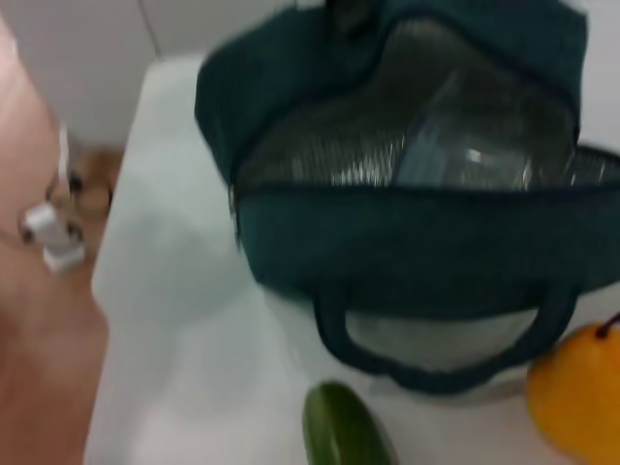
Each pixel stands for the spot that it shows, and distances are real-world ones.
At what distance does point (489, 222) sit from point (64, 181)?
2.029 meters

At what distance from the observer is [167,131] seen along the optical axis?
58.4 centimetres

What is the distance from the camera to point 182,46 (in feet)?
5.137

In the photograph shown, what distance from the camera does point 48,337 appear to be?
1.609 meters

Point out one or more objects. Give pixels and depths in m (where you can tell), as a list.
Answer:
- loop handle (436, 353): 0.370 m
- cucumber (345, 430): 0.301 m
- clear lunch box (459, 144)
- pear (575, 397): 0.296 m

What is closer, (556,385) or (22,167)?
(556,385)

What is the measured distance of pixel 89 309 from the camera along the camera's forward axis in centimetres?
165.9

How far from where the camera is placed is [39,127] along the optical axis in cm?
232.1

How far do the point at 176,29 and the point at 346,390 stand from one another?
1.399 m

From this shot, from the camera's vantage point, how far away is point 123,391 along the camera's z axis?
0.374 m

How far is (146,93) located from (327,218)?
17.78 inches

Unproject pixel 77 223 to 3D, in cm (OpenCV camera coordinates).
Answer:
(-76.8, -3.8, 190.1)

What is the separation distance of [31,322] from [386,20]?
1.640m

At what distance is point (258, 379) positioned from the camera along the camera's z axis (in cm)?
37.0

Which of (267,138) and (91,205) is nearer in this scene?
(267,138)

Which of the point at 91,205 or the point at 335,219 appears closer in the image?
the point at 335,219

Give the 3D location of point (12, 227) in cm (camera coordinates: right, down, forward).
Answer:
(-98.7, -2.6, 192.1)

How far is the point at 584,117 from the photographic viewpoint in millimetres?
529
